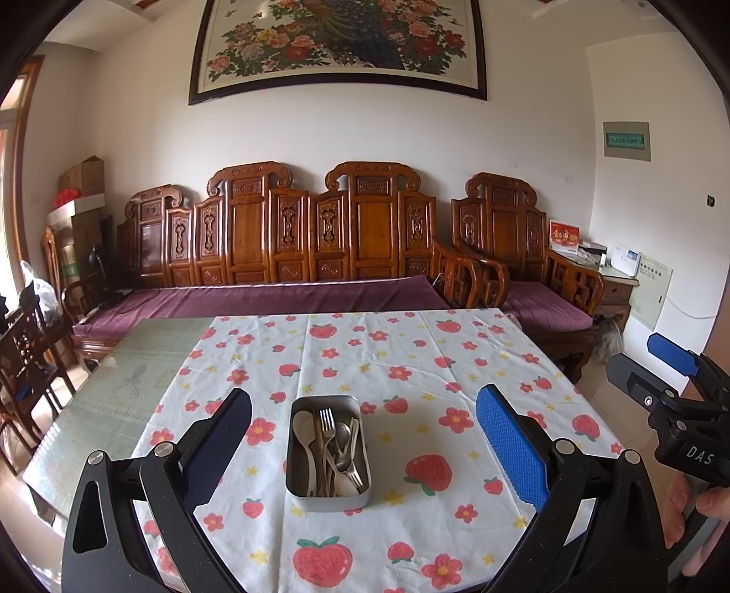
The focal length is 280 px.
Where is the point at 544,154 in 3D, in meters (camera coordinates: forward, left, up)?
(1.382, -1.209, 1.049)

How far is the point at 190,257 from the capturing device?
4.643 feet

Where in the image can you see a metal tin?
(328,495)

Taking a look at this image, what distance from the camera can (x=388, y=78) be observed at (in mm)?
1168

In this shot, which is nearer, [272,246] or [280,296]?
[280,296]

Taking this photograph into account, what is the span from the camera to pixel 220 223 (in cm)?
139.5

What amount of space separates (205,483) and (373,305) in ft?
3.75

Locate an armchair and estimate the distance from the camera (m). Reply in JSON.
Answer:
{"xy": [525, 273], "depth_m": 1.562}

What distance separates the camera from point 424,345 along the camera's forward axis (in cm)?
75.0

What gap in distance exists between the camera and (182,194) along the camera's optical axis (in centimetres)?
133.9

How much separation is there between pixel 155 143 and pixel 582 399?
2369 millimetres

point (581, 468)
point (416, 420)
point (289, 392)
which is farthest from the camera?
point (289, 392)

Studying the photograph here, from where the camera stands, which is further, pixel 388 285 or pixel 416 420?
pixel 388 285

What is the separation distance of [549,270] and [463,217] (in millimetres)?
674

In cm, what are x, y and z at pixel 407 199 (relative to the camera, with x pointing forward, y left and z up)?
(144.1, -23.6, 60.7)

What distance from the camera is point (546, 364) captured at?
2.137ft

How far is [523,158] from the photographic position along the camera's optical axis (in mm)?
1399

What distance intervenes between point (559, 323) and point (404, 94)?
1453mm

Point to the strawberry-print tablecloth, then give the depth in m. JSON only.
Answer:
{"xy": [401, 365], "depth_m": 0.671}

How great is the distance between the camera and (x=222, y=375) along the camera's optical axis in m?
0.61
